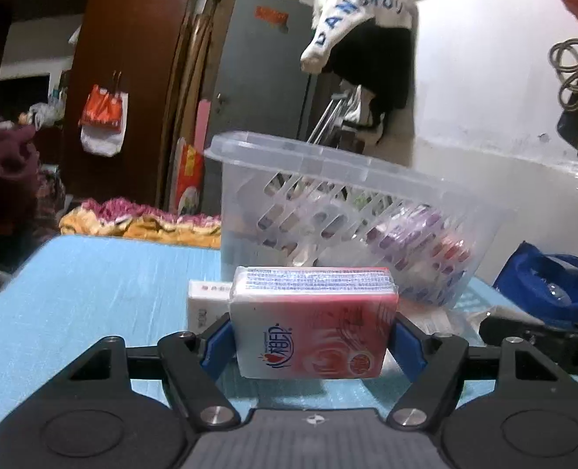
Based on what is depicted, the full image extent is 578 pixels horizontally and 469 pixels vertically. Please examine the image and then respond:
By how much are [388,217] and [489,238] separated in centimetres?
11.7

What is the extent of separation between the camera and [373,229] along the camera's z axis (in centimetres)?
25.1

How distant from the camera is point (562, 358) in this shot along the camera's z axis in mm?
111

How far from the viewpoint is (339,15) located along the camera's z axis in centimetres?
98.6

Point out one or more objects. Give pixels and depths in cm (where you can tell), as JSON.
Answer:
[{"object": "pink tissue pack", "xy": [312, 321], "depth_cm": 12.7}, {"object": "blue table", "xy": [93, 284], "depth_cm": 24.1}, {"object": "clear basket", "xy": [347, 214]}]

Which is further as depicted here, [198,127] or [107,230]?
[198,127]

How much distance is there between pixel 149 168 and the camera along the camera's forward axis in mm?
2111

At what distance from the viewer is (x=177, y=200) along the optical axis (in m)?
2.378

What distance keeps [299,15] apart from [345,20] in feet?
5.468

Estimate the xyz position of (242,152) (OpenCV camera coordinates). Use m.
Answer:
(-0.033, -0.056, 0.220)

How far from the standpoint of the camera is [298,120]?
2637mm

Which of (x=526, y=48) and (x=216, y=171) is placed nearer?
(x=526, y=48)

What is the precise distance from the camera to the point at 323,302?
12.4 cm

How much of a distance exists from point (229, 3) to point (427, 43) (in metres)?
1.875

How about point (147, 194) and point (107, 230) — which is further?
point (147, 194)

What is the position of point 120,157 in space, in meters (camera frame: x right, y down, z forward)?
(-1.185, -0.540, 2.025)

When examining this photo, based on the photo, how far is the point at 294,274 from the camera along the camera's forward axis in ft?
0.445

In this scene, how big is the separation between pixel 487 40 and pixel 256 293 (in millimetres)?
1167
